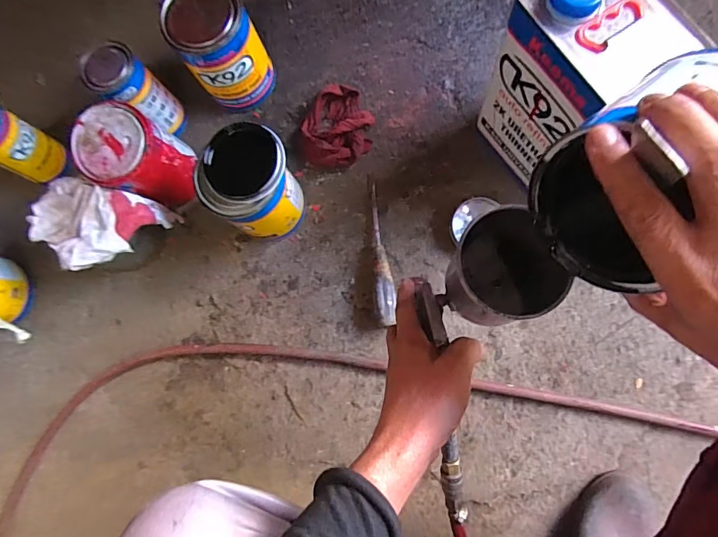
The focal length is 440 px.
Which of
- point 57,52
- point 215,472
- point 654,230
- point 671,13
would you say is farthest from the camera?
point 57,52

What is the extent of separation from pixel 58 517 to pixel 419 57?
0.867m

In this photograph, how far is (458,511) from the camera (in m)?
0.427

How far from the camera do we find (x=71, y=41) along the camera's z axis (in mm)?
904

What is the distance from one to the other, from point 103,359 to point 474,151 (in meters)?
0.642

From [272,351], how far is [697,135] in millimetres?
548

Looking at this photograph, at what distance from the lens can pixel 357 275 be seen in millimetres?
633

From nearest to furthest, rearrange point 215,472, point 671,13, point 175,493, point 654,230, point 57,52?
1. point 654,230
2. point 175,493
3. point 671,13
4. point 215,472
5. point 57,52

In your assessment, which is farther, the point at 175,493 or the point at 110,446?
the point at 110,446

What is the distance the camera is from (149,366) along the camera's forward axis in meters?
0.654

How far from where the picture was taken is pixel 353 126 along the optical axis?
63.6 cm

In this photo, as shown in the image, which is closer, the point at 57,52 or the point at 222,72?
the point at 222,72

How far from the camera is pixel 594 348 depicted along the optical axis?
1.896ft

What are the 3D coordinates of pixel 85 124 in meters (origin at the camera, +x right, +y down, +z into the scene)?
(-0.343, -0.180, 0.575)

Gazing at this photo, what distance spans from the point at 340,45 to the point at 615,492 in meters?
0.732

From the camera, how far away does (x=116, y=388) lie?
663 millimetres

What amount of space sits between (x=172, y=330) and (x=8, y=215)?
14.84 inches

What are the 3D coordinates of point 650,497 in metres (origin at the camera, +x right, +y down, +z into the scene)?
(0.365, 0.288, 0.526)

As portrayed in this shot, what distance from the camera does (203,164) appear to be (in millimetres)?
529

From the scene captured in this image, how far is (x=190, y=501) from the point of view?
313 mm

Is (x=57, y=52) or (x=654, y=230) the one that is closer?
(x=654, y=230)

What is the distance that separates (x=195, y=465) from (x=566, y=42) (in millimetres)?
681

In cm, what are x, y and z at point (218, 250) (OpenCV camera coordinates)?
(-20.6, -2.6, 66.2)
